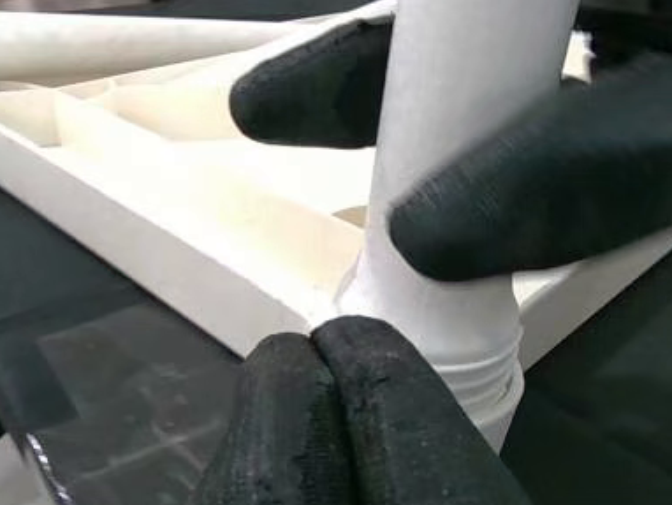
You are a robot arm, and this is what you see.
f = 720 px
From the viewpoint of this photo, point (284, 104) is 16.2 centimetres away.
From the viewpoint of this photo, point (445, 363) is 14.6 centimetres away.
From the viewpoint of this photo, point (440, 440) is 6.8 centimetres away.
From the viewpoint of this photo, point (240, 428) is 7.3 centimetres away.
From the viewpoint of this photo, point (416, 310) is 13.9 centimetres away.
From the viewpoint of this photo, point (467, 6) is 11.8 centimetres away.
